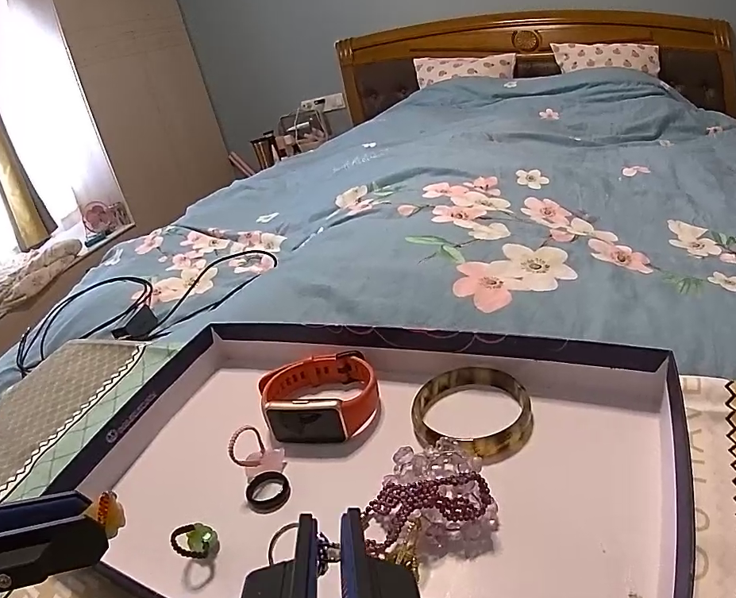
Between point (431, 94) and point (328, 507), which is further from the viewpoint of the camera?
point (431, 94)

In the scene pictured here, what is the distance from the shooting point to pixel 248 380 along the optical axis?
31.8 cm

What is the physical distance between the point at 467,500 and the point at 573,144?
1163mm

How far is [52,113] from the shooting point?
2129 mm

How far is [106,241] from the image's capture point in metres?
2.228

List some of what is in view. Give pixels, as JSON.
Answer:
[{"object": "pink ring", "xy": [252, 449]}, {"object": "black band ring", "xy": [267, 491]}, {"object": "green-stone ring", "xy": [194, 539]}, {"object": "horn-coloured bangle", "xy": [472, 410]}, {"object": "orange watch", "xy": [317, 399]}]

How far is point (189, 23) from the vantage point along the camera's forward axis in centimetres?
250.2

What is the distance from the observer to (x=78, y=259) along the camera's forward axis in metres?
2.062

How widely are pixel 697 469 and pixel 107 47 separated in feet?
9.251

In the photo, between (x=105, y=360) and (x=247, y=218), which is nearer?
(x=105, y=360)

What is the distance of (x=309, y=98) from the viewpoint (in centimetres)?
250.4

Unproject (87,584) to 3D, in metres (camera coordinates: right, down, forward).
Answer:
(-0.143, 0.138, 0.186)

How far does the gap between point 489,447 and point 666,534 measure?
0.093 m

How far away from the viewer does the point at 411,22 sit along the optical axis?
2.065m

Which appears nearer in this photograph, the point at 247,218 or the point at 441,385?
the point at 441,385

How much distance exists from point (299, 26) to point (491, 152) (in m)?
1.869

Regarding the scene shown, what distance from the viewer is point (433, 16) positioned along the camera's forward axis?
2009mm

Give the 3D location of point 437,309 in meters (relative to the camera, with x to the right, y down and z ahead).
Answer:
(0.068, 0.009, 0.475)
